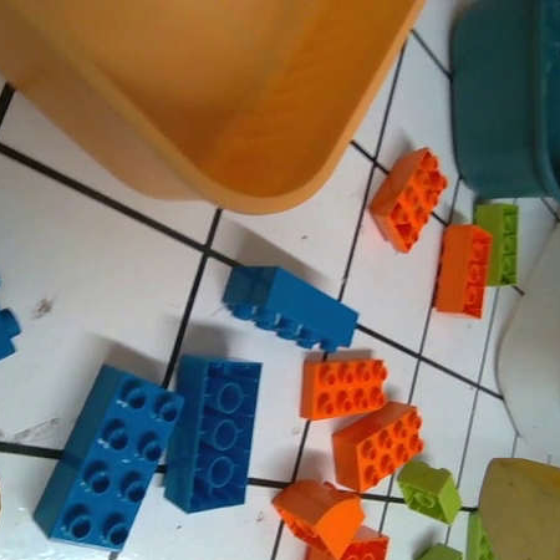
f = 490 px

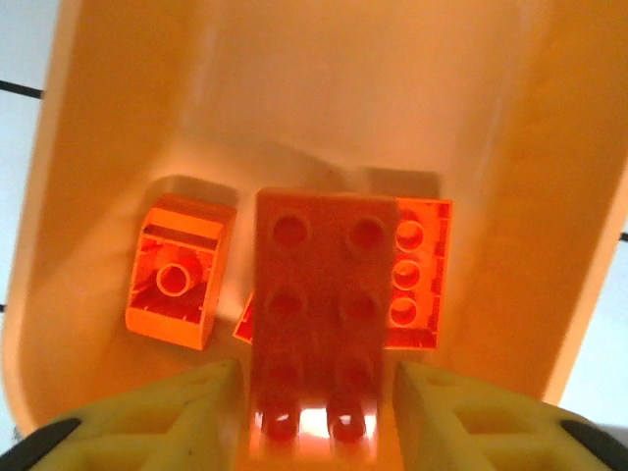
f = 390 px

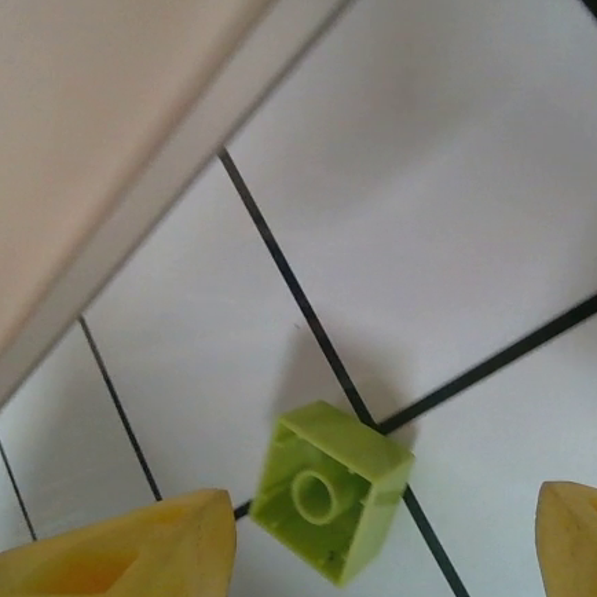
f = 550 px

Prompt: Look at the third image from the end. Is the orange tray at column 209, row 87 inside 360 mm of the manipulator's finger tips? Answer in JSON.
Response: {"result": true}

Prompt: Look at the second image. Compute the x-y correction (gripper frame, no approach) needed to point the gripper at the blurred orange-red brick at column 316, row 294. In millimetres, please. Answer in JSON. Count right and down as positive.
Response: {"right_mm": 0, "down_mm": -23}

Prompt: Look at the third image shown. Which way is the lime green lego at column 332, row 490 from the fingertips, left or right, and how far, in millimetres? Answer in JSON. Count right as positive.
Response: {"right_mm": -11}

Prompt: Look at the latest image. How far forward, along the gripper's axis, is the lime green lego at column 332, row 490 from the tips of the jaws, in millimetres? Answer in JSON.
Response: {"result_mm": 30}

